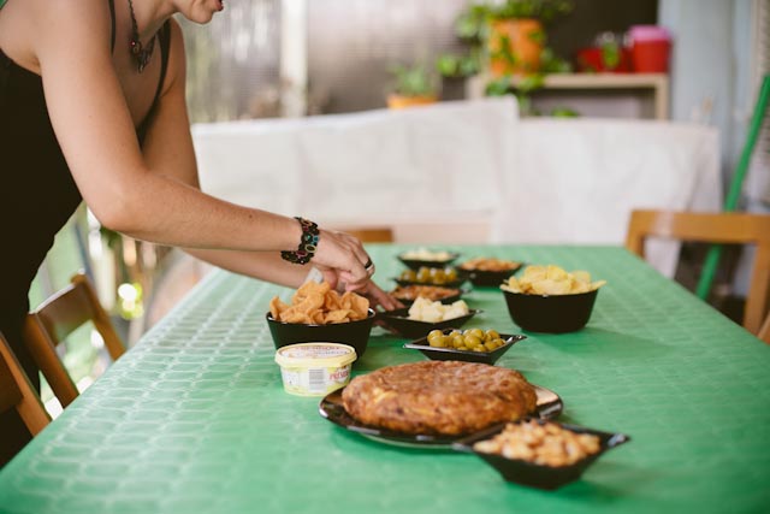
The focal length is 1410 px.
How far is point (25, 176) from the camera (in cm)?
218.6
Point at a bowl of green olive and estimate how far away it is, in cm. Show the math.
Location: (465, 344)
Edges: (404, 346), (526, 337)
Apparent size = sqrt((526 - 404)**2 + (346 - 337)**2) = 122 px
Actual size ~ 16.4 cm
Distance = focal length * actual size / apparent size = 1410 * 16.4 / 122 = 189.5 cm
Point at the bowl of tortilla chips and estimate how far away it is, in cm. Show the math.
Location: (321, 318)
Edges: (265, 315), (373, 319)
Apparent size = sqrt((373 - 265)**2 + (319 - 315)**2) = 108 px
Actual size ~ 15.1 cm
Distance = focal length * actual size / apparent size = 1410 * 15.1 / 108 = 197.1 cm
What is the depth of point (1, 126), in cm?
212.3
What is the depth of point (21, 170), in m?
2.18
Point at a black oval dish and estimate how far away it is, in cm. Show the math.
Location: (409, 439)
Edges: (323, 415), (563, 408)
Apparent size = sqrt((563 - 323)**2 + (415 - 408)**2) = 240 px
Actual size ~ 28.5 cm
Distance = focal length * actual size / apparent size = 1410 * 28.5 / 240 = 167.4 cm
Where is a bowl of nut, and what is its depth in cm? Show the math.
Location: (540, 450)
Edges: (454, 448), (629, 439)
Apparent size = sqrt((629 - 454)**2 + (448 - 439)**2) = 175 px
Actual size ~ 18.4 cm
Distance = focal length * actual size / apparent size = 1410 * 18.4 / 175 = 148.3 cm
